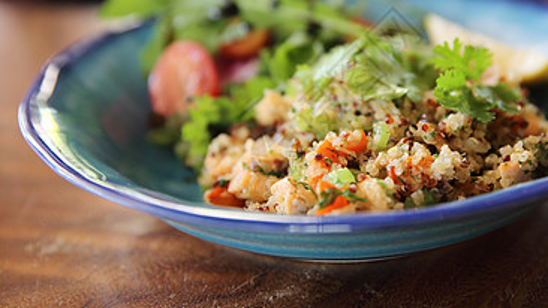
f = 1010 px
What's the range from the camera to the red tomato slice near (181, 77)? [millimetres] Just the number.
421
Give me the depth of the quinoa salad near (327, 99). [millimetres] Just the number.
350
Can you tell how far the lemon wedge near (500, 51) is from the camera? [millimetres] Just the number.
405
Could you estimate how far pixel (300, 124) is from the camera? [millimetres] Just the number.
344
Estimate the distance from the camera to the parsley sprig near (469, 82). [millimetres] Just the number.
352
